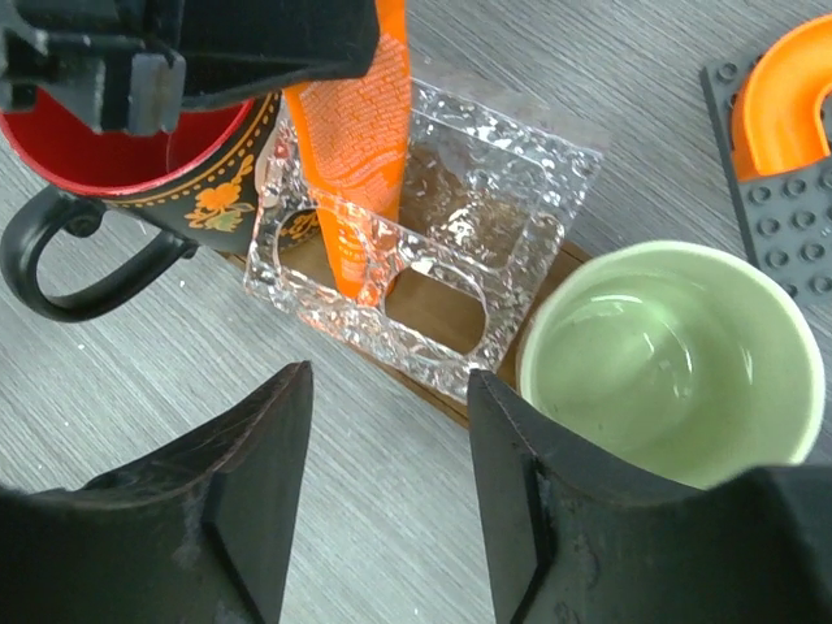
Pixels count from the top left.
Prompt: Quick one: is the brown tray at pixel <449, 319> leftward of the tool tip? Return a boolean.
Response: false

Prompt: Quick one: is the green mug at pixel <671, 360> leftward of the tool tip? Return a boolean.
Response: false

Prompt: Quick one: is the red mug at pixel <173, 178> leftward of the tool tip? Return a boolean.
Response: true

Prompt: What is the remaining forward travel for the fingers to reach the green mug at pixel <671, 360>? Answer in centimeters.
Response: ~6.0 centimeters

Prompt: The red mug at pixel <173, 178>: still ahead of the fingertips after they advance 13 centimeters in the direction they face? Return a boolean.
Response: false

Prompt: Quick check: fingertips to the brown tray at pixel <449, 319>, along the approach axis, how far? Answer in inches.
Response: ~1.6 inches

